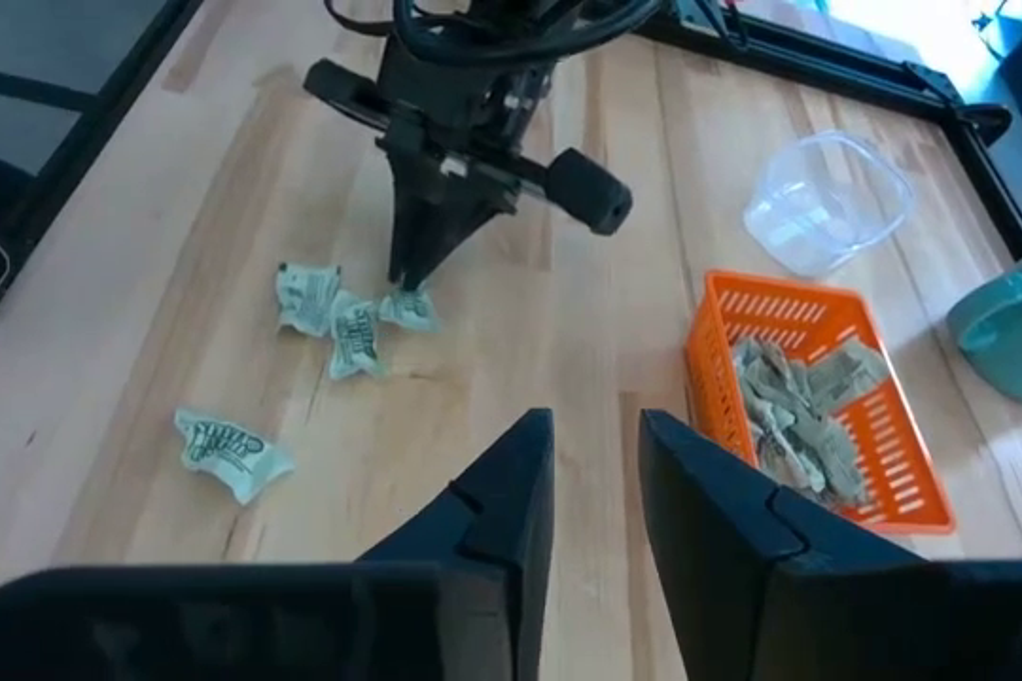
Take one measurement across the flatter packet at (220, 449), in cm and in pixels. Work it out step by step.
Physical size ≈ 5.2 cm
Edge pixels: (175, 420), (269, 481)
Apparent size = √((269 - 175)² + (481 - 420)²) = 112 px
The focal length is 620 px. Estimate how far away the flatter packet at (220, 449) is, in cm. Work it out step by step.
Depth = focal length × physical size / apparent size = 620 × 5.2 / 112 = 28.8 cm
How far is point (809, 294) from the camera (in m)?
0.377
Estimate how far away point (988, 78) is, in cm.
305.8
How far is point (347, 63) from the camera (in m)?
0.462
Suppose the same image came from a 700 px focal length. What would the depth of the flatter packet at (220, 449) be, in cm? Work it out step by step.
Depth = focal length × physical size / apparent size = 700 × 5.2 / 112 = 32.5 cm
